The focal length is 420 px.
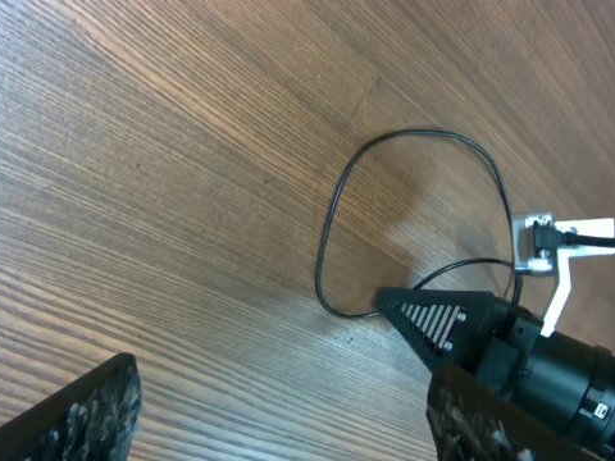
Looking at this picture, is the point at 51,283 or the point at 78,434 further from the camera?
the point at 51,283

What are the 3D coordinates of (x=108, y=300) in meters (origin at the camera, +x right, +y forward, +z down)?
(-0.115, 0.233, 0.040)

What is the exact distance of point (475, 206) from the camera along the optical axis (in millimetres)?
363

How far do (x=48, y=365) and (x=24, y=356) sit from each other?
13 millimetres

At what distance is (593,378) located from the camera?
0.228 m

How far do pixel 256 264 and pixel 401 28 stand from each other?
7.66 inches

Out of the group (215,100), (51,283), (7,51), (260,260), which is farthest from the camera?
(260,260)

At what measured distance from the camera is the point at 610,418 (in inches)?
8.70

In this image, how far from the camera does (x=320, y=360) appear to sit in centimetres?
31.3

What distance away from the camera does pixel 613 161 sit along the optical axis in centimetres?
45.0

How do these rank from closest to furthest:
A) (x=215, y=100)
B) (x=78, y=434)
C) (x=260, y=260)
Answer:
(x=78, y=434) → (x=215, y=100) → (x=260, y=260)

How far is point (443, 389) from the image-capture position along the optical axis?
0.305 feet

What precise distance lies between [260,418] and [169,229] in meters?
0.153

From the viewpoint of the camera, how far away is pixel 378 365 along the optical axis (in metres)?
0.342

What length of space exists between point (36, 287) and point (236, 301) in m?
0.114

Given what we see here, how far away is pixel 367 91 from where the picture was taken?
291mm

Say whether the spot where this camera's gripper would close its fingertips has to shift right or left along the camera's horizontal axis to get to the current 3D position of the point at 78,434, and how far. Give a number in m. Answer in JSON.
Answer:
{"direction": "left", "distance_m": 0.036}

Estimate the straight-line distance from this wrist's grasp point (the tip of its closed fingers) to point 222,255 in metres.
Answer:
0.175

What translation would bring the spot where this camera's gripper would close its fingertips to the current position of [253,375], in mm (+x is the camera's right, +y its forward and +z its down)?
(-33, 193, 67)

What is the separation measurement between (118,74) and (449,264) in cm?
28.6

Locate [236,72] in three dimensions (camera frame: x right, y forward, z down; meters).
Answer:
(-0.043, 0.246, -0.094)

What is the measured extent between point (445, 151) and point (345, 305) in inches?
5.73

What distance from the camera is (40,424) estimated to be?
0.199ft

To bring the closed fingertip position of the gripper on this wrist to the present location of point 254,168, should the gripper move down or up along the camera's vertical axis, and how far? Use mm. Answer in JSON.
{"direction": "up", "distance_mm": 73}

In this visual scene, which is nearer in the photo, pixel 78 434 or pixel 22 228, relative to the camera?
pixel 78 434

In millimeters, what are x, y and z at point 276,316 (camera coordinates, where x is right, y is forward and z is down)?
(-22, 288, 60)

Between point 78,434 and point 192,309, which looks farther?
point 192,309
